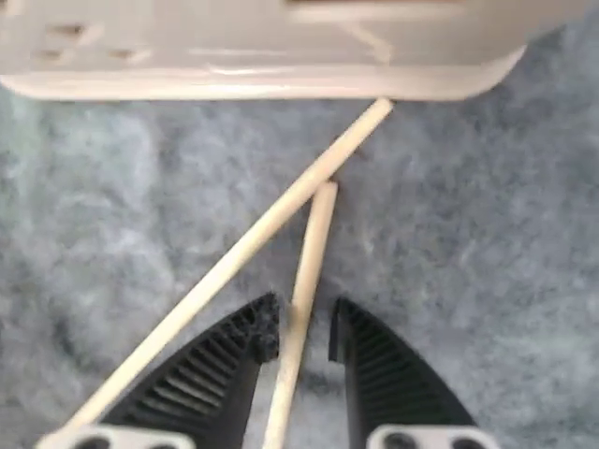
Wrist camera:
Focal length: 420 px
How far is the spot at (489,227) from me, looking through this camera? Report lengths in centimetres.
11.3
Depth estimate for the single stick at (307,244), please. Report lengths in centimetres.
12.2
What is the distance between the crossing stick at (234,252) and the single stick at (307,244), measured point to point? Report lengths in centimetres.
2.2
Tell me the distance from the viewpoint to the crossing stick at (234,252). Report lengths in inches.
4.9
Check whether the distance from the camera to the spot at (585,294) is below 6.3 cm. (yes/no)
No.
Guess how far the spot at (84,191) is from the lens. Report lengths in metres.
0.129
